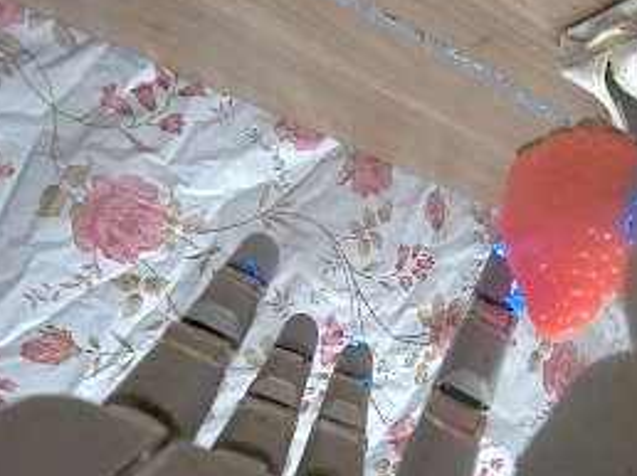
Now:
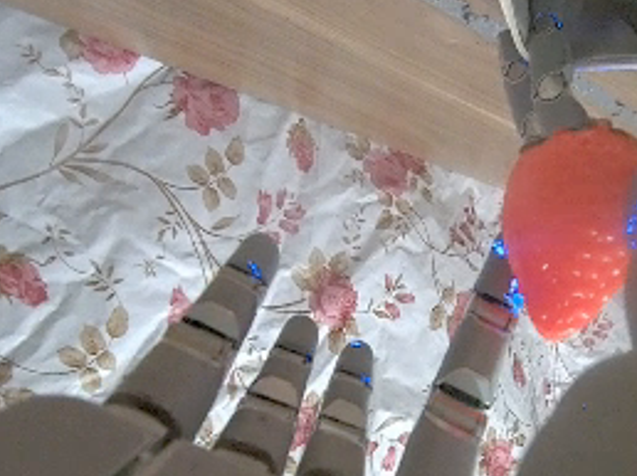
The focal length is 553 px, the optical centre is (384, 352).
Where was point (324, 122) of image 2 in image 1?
[456, 191]
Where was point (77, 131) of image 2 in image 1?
[276, 191]
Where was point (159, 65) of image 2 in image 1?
[338, 144]
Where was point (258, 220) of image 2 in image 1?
[396, 266]
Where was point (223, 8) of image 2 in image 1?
[402, 116]
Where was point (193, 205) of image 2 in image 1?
[350, 251]
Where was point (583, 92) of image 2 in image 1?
out of view
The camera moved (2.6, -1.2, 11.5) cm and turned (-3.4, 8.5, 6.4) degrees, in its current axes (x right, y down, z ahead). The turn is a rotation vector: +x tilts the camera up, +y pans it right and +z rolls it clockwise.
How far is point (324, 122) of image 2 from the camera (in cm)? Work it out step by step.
Same point in image 1: (456, 191)
Lens distortion: small, but non-square pixels can throw off triangulation
Depth ~ 56.5 cm
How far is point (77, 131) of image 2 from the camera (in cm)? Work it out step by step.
Same point in image 1: (276, 191)
Lens distortion: small, but non-square pixels can throw off triangulation
Depth ~ 44.7 cm
